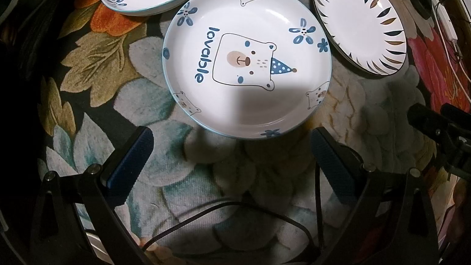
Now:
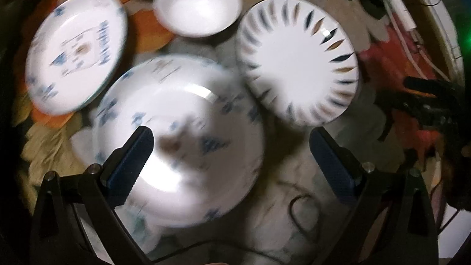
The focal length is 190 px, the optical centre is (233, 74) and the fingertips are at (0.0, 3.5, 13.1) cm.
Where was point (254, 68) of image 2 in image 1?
[323, 15]
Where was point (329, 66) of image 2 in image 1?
[383, 36]
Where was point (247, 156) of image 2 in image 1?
[314, 80]
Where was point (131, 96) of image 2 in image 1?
[211, 11]
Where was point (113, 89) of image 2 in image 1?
out of view
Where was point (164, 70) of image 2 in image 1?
out of view
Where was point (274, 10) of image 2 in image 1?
out of view
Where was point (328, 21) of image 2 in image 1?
[384, 0]
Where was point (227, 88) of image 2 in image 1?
[303, 19]
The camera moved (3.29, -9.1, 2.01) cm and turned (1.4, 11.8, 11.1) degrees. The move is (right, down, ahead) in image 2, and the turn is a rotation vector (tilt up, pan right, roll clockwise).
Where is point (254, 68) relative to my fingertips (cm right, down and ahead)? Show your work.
In image 1: (323, 15)
Lens distortion: too large to triangulate
Depth by eye ≈ 24.8 cm
Right of the camera = (x - centre x) × depth / focal length = (254 - 233) × 24.8 / 190 = 2.7 cm
Down from the camera = (y - centre y) × depth / focal length = (68 - 74) × 24.8 / 190 = -0.8 cm
Offset = (right, down, depth) - fingertips = (2.7, -0.8, 24.8) - (0.0, 3.5, 13.1) = (2.7, -4.3, 11.7) cm
Between the fingers? no
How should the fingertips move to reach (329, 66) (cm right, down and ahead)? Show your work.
In image 1: (383, 36)
Lens distortion: too large to triangulate
Depth by eye ≈ 28.1 cm
Right of the camera ≈ 15.7 cm
Down from the camera ≈ -1.4 cm
Offset = (right, down, depth) - fingertips = (15.7, -1.4, 28.1) - (0.0, 3.5, 13.1) = (15.7, -4.9, 15.0) cm
Between the fingers? no
